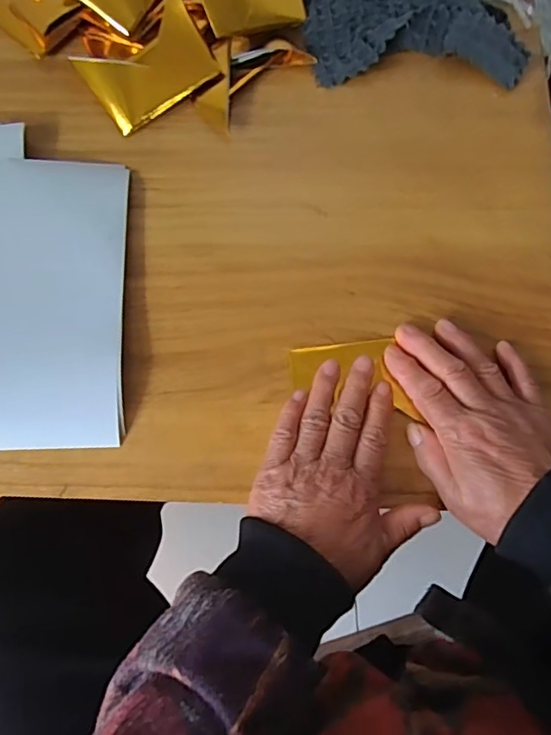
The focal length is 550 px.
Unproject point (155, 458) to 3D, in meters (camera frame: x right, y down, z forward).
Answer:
(-0.081, 0.060, 0.367)

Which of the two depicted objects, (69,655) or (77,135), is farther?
(69,655)

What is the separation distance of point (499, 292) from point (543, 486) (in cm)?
14.5

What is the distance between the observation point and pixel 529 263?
39.7 centimetres

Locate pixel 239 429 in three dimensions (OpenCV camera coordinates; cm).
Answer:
(-2.5, 4.1, 37.2)

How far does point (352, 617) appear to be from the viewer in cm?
77.3

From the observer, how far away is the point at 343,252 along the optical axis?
404 millimetres

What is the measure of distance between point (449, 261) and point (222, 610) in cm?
27.9

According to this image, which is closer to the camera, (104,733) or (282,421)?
(104,733)

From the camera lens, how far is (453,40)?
0.429 meters

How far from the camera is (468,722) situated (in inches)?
12.13

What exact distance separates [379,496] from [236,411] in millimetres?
109

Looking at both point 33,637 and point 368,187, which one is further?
point 33,637

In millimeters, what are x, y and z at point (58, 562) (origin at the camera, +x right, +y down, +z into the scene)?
(-198, 177, 501)

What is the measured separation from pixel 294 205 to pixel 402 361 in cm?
14.6

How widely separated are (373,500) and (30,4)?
1.537 feet

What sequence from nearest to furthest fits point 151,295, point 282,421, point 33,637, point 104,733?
1. point 104,733
2. point 282,421
3. point 151,295
4. point 33,637

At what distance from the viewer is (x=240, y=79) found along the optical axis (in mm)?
435

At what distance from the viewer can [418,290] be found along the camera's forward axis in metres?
0.397

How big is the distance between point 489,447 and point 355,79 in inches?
12.09

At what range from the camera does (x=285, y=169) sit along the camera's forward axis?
424mm

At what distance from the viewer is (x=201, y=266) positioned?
1.317 ft

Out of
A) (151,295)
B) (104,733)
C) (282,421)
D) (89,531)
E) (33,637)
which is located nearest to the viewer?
(104,733)
